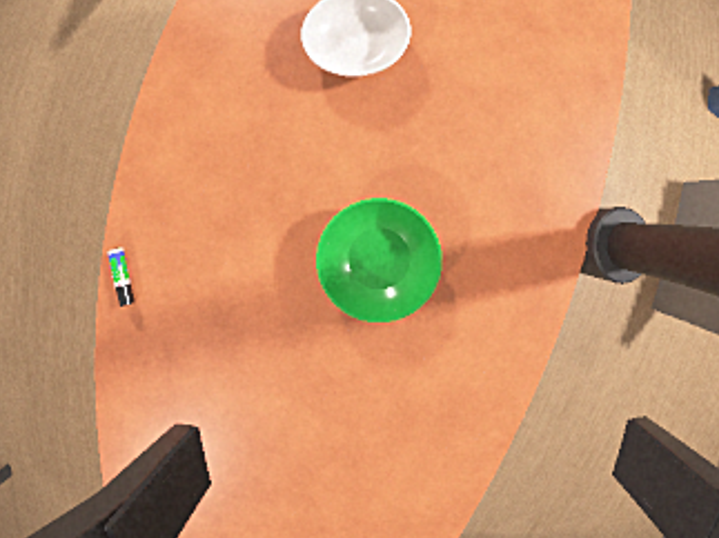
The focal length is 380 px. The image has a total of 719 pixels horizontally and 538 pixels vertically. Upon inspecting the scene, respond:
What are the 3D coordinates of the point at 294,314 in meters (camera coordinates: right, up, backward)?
(-0.071, -0.049, -0.405)

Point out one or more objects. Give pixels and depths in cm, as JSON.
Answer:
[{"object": "bowl", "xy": [379, 261], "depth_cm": 39.0}, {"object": "battery", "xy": [121, 276], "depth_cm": 39.3}]

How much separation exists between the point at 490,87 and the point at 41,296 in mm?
2080

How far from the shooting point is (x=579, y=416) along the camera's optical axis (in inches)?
53.48

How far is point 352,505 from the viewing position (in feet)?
1.411

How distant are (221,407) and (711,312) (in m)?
1.521

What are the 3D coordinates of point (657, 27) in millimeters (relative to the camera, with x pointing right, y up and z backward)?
(1380, 1220, -1141)

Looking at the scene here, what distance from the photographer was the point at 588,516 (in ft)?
4.640

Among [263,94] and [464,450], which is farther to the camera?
[464,450]

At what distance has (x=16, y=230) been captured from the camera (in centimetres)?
141.0

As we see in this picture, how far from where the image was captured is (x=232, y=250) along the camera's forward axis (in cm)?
40.1

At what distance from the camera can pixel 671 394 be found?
1.322 meters

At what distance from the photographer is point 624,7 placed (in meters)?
0.338

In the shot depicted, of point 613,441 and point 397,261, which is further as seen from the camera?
point 613,441

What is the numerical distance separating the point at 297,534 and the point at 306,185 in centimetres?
47.2

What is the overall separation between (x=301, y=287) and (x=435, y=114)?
0.771 feet

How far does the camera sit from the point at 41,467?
1.583 meters
